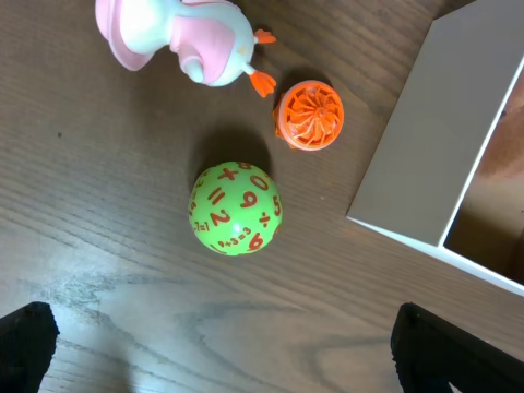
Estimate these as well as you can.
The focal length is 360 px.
Approaching the orange disc to sweep it apart from the pink-and-white duck toy: come at it from the left or right, in camera terms? Answer: left
If a tape measure were stretched from the pink-and-white duck toy to the orange disc, which way would it unroll in the image, right or left? Answer: right
If the robot must leave behind whichever item appears nearer the top of the photo, which of the orange disc or the green number ball does it take? Answer: the green number ball
